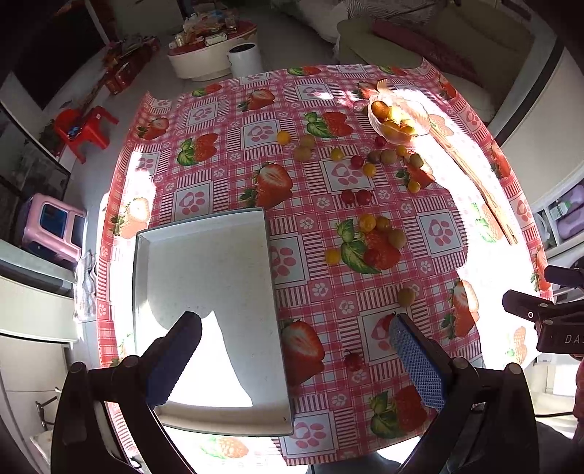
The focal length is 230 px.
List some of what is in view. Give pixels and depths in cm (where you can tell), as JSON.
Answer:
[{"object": "pink strawberry-print tablecloth", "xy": [328, 291], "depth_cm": 28.3}, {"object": "glass bowl", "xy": [397, 115]}, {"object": "low white table", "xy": [212, 54]}, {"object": "sofa", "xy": [420, 41]}, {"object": "red fruit", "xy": [352, 360], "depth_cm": 25.3}, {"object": "empty white tray", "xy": [208, 291], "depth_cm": 28.6}]

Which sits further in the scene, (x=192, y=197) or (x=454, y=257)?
(x=192, y=197)

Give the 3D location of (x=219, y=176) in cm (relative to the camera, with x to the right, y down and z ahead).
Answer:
(-12.6, -12.1, 34.8)

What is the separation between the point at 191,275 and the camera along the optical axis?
294mm

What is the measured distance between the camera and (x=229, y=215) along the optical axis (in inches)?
11.41

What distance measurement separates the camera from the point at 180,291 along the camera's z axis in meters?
0.288

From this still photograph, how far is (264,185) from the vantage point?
335 mm

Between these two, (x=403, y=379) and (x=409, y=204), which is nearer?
(x=403, y=379)

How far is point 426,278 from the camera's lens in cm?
27.8

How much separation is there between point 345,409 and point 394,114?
495 millimetres

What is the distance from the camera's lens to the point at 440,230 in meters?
0.298

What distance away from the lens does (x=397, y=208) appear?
1.026 ft

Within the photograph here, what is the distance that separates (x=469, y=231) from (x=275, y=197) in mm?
327

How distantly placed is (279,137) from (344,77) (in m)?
0.292

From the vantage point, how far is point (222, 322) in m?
0.272

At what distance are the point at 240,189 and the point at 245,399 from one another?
0.305m

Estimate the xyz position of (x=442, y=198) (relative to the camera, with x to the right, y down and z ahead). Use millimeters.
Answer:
(250, -86, 315)

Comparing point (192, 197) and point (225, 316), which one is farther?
point (192, 197)
